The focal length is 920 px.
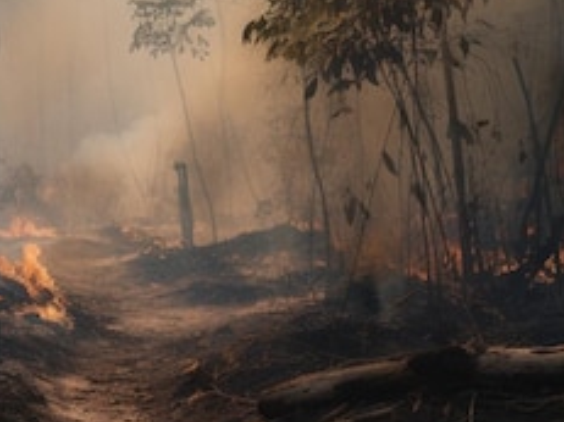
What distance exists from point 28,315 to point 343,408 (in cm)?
765

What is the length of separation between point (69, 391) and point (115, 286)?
11.5 metres

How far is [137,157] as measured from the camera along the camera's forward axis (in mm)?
54368

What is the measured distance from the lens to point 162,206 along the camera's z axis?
41122mm

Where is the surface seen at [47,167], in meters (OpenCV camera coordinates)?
(-15.26, -2.86, 58.67)

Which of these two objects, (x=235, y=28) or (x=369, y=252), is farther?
(x=235, y=28)

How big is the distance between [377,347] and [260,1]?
24.9 m

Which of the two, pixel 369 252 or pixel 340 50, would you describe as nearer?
pixel 340 50

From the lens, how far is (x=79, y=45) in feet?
202

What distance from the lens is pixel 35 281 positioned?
17604 millimetres

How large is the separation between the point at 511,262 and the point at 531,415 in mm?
7781

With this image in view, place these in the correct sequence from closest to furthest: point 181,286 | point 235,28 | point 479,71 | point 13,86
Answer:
1. point 181,286
2. point 479,71
3. point 235,28
4. point 13,86

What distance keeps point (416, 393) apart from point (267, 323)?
5668 millimetres

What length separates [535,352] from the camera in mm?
7400

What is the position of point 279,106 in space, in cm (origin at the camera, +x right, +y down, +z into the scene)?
(-14, -364, 3217)

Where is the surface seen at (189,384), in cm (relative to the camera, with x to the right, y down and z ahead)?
(-105, 193, 1032)

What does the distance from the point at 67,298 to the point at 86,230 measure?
1998cm

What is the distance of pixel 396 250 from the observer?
1763 cm

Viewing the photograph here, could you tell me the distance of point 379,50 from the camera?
1052cm

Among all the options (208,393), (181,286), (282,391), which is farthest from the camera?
(181,286)

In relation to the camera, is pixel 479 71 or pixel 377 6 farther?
pixel 479 71

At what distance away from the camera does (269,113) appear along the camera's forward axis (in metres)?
33.8

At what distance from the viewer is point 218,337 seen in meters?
13.3
